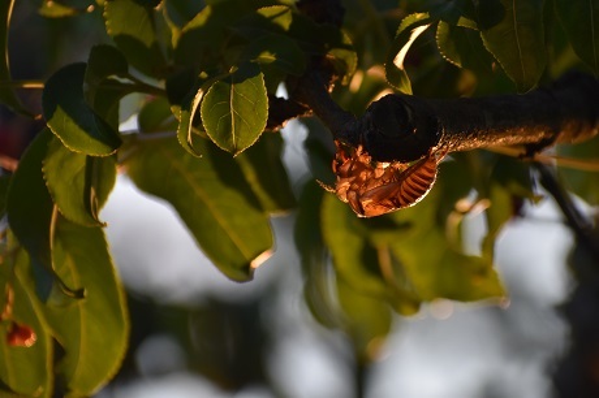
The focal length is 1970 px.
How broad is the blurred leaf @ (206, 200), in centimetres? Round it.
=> 2 centimetres
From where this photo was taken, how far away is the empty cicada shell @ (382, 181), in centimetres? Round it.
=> 47 centimetres
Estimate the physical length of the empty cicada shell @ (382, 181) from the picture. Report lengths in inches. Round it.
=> 1 inch
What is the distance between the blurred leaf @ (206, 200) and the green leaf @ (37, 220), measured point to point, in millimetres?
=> 69 millimetres
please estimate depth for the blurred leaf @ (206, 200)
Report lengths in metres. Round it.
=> 0.59 metres
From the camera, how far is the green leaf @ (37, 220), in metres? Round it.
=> 0.54 metres
